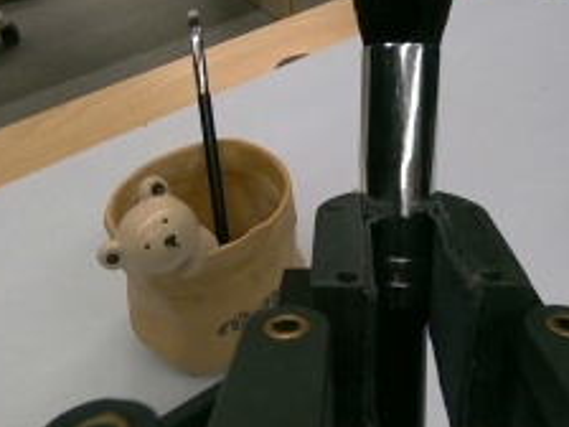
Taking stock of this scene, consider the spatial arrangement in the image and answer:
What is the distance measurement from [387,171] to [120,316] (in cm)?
23.6

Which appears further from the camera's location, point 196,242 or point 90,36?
point 90,36

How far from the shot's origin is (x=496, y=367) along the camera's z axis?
7.3 centimetres

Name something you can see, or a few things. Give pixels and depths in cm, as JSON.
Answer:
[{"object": "thin brush", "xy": [212, 133], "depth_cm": 25.3}, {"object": "large brush", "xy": [400, 118], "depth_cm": 8.1}, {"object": "bear pot", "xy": [207, 273], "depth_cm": 21.5}]

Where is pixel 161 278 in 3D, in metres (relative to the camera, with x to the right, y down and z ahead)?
(-0.045, 0.024, 0.210)

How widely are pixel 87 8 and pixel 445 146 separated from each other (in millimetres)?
1829

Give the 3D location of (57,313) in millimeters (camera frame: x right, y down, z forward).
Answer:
(-115, 51, 294)

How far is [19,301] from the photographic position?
30.2 centimetres

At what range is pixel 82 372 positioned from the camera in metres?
0.27

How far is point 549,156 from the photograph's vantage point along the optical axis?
1.122 ft

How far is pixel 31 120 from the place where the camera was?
0.45m

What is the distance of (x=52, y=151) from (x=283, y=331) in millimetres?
393

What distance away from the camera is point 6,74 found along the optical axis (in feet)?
5.40

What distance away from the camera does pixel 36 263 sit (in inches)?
12.55

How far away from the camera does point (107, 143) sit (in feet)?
1.26

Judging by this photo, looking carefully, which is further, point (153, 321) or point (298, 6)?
point (298, 6)

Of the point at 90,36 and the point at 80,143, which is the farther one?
the point at 90,36

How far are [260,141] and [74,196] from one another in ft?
0.40
